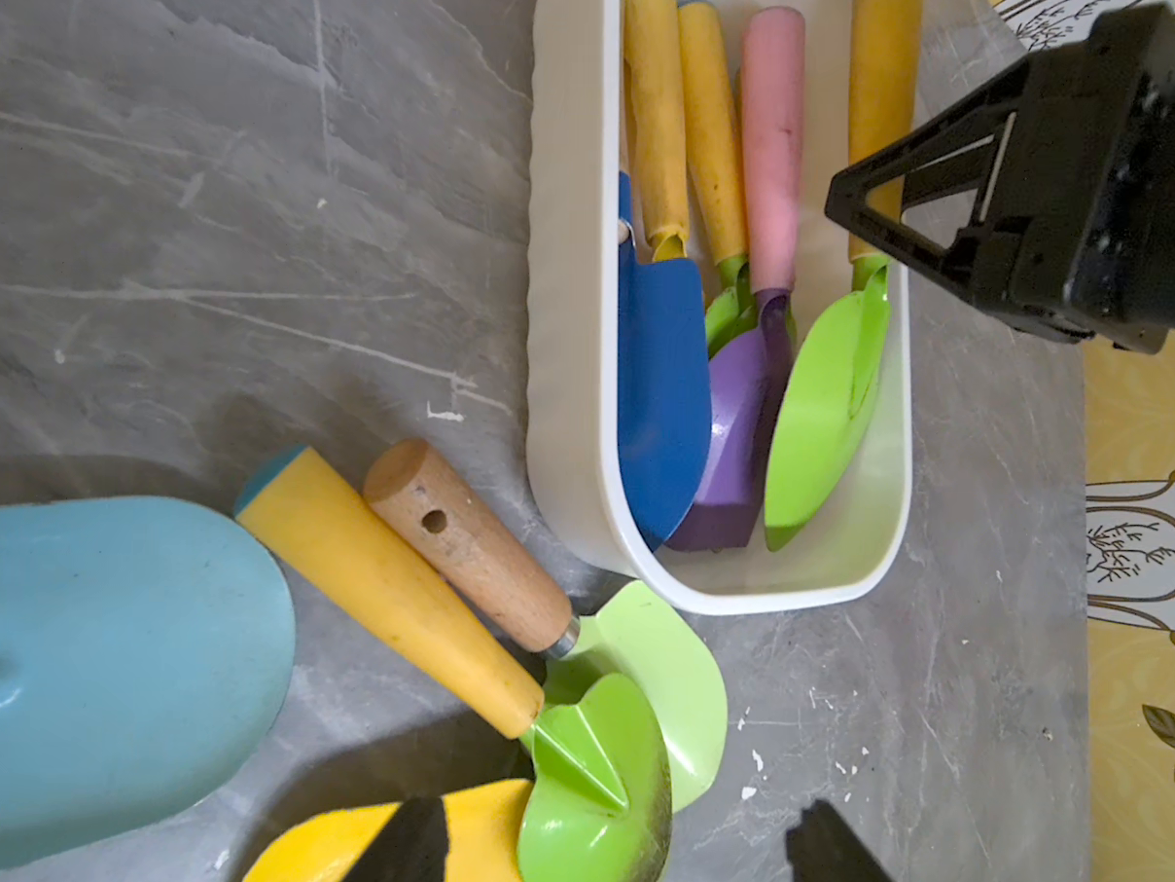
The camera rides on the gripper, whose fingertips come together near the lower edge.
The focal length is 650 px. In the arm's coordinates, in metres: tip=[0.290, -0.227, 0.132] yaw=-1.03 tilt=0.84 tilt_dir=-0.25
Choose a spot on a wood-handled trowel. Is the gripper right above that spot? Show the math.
Wood-handled trowel: at (474, 548)
Where the gripper would land: (340, 678)
Gap right in the image ≈ 0.027 m
Gap up in the image ≈ 0.037 m
Image right, in the arm's axes = (cos(yaw), sin(yaw)) = (cos(-1.03), sin(-1.03)) = (0.515, -0.857)
Image up, in the arm's axes = (-sin(yaw), cos(yaw)) = (0.857, 0.515)
Move = gap right × image right + gap up × image up = 0.027 × (0.515, -0.857) + 0.037 × (0.857, 0.515) = (0.046, -0.004) m
Target = tip + move = (0.290, -0.227) + (0.046, -0.004) = (0.336, -0.231) m
Distance to move = √(0.046² + (-0.004)²) = 0.046 m
Lined up (within 0.02 m)? 0.046 ≥ 0.02, so no
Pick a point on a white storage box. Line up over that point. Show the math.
White storage box: at (564, 307)
Where the gripper would land: (340, 678)
Gap right in the image ≈ 0.054 m
Gap up in the image ≈ 0.107 m
Image right, in the arm's axes = (cos(yaw), sin(yaw)) = (cos(-1.03), sin(-1.03)) = (0.515, -0.857)
Image up, in the arm's axes = (-sin(yaw), cos(yaw)) = (0.857, 0.515)
Move = gap right × image right + gap up × image up = 0.054 × (0.515, -0.857) + 0.107 × (0.857, 0.515) = (0.120, 0.009) m
Target = tip + move = (0.290, -0.227) + (0.120, 0.009) = (0.410, -0.218) m
Distance to move = √(0.120² + 0.009²) = 0.120 m
Lined up already (within 0.02 m)? 0.120 ≥ 0.02, so no
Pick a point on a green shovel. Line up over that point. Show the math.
Green shovel: at (819, 416)
Where the gripper would land: (340, 678)
Gap right in the image ≈ 0.156 m
Gap up in the image ≈ 0.080 m
Image right, in the arm's axes = (cos(yaw), sin(yaw)) = (cos(-1.03), sin(-1.03)) = (0.515, -0.857)
Image up, in the arm's axes = (-sin(yaw), cos(yaw)) = (0.857, 0.515)
Move = gap right × image right + gap up × image up = 0.156 × (0.515, -0.857) + 0.080 × (0.857, 0.515) = (0.149, -0.092) m
Target = tip + move = (0.290, -0.227) + (0.149, -0.092) = (0.439, -0.319) m
Distance to move = √(0.149² + (-0.092)²) = 0.175 m
Lined up already (within 0.02 m)? 0.175 ≥ 0.02, so no
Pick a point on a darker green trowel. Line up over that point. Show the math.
Darker green trowel: at (596, 810)
Where the gripper would land: (340, 678)
Gap right in the image ≈ 0.075 m
Gap up in the image ≈ -0.045 m
Image right, in the arm's axes = (cos(yaw), sin(yaw)) = (cos(-1.03), sin(-1.03)) = (0.515, -0.857)
Image up, in the arm's axes = (-sin(yaw), cos(yaw)) = (0.857, 0.515)
Move = gap right × image right + gap up × image up = 0.075 × (0.515, -0.857) + (-0.045) × (0.857, 0.515) = (0.000, -0.087) m
Target = tip + move = (0.290, -0.227) + (0.000, -0.087) = (0.290, -0.314) m
Distance to move = √(0.000² + (-0.087)²) = 0.087 m
Lined up already (within 0.02 m)? 0.087 ≥ 0.02, so no
